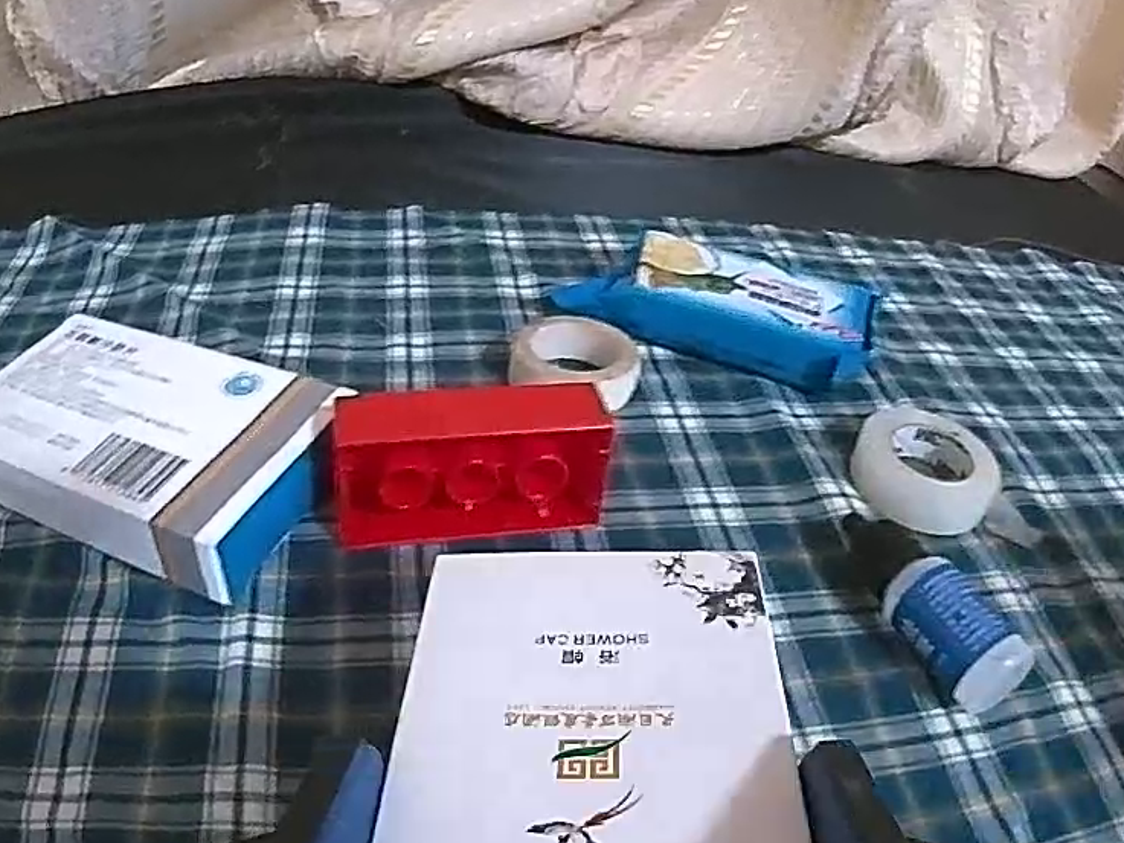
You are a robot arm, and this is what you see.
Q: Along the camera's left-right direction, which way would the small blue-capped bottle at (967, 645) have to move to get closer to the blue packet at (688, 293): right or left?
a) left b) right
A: a
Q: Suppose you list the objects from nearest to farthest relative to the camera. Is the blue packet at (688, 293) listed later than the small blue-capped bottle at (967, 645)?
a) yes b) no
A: a
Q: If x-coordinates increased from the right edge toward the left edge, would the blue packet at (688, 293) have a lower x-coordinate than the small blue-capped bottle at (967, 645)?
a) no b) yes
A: a
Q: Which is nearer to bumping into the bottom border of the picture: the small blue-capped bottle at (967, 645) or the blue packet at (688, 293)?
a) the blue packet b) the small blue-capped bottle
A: b
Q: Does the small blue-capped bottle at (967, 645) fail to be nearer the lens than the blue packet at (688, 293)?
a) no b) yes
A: a
